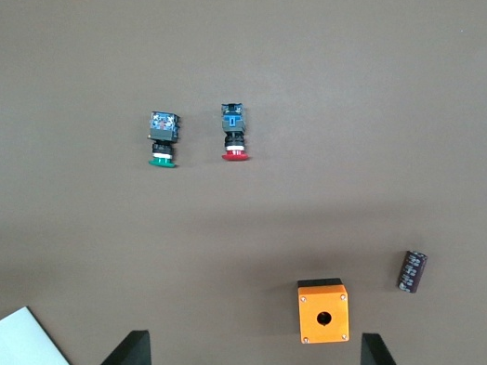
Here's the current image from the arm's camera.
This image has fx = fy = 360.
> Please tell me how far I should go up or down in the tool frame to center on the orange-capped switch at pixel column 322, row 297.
down 109 millimetres
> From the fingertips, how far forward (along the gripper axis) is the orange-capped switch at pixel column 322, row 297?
355 millimetres
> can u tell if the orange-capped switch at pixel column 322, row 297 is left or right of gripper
right
